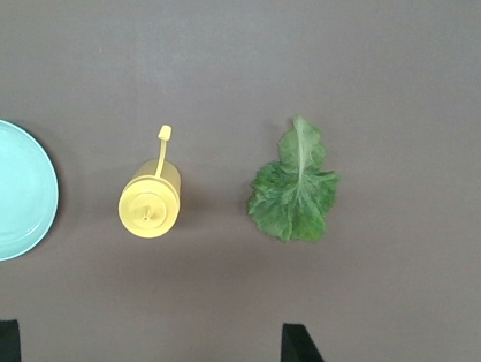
How far do I shift left or right to line up with the yellow squeeze bottle at pixel (150,198)? No need to be exact.
Answer: 2 centimetres to the left.
Question for the scene: gripper goes 40 centimetres ahead in its facing direction — is the yellow squeeze bottle at pixel (150,198) still beyond it?
Answer: No.
